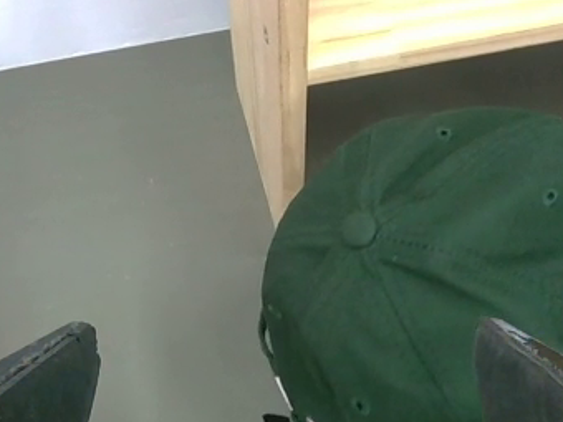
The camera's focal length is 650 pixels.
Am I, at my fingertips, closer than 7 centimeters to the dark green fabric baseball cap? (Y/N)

N

